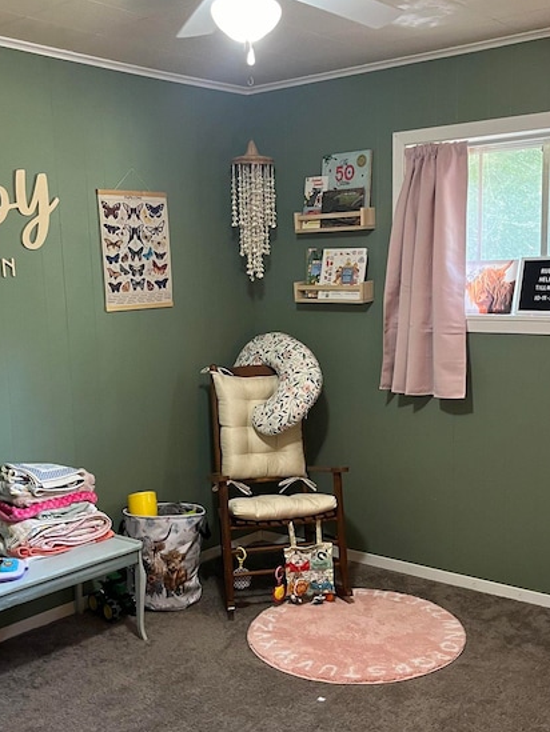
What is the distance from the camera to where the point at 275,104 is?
14.8ft

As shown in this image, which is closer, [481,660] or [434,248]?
[481,660]

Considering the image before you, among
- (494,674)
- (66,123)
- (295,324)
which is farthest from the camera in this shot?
(295,324)

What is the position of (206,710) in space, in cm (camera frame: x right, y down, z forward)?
(-25, 124, 299)

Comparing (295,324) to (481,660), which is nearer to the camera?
(481,660)

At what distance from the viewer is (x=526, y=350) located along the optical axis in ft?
12.3

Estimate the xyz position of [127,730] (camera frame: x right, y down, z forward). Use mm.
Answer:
(-510, 1259, 2875)

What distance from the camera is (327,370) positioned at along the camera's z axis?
14.7 ft

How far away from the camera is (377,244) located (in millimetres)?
4198

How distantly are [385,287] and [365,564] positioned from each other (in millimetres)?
1457

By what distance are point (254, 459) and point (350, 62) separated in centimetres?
195

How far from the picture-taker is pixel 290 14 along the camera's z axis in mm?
3149

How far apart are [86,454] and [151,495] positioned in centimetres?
37

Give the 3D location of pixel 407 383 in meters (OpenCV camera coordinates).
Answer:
(0.64, 0.08, 4.03)

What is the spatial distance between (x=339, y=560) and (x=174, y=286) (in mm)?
1596

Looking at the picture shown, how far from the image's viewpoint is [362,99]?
13.7ft

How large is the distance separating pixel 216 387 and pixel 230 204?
3.45 feet

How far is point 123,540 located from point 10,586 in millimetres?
594

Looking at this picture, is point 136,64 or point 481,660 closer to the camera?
point 481,660

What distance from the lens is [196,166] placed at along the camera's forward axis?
4.39 m

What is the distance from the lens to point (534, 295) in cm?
375

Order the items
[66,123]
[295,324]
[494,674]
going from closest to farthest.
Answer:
1. [494,674]
2. [66,123]
3. [295,324]

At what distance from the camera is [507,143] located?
149 inches
